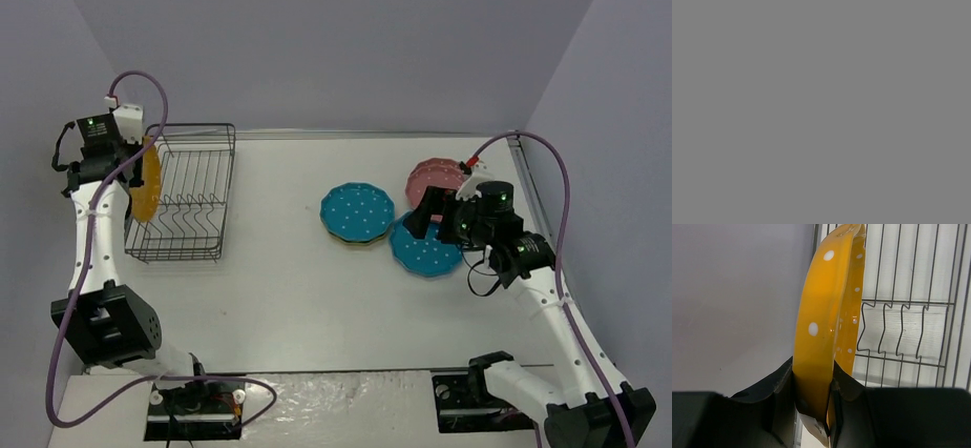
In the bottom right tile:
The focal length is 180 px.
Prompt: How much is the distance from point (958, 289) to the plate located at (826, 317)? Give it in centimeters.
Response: 34.1 centimeters

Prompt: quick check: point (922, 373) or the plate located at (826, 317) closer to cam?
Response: the plate located at (826, 317)

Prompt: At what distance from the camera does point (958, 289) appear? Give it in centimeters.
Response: 31.9 centimeters

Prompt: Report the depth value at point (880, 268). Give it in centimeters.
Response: 35.9 centimeters

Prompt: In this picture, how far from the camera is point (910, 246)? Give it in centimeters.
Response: 34.1 centimeters

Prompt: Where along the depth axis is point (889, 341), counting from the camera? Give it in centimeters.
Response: 35.9 centimeters

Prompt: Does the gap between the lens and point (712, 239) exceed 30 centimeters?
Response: no

